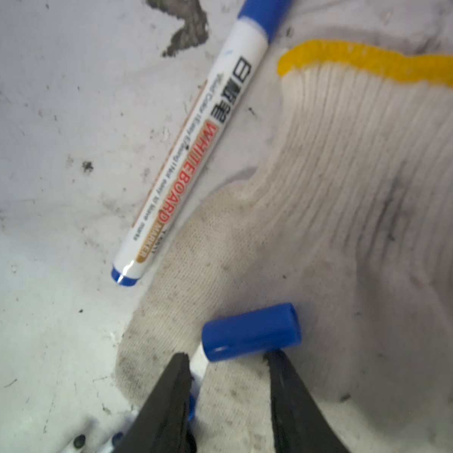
To put the knitted glove located at (357, 234) at the image centre by sliding the object itself, should it move right or left? Answer in JSON.
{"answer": "left"}
Where would the knitted glove located at (357, 234) land, top or bottom, once the image is given a quarter-turn clockwise? Answer in JSON.
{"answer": "bottom"}
If the picture loses rows of pixels from its bottom, does the knitted glove located at (357, 234) outlast the blue cap located at (251, 331)? Answer in JSON.
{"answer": "yes"}
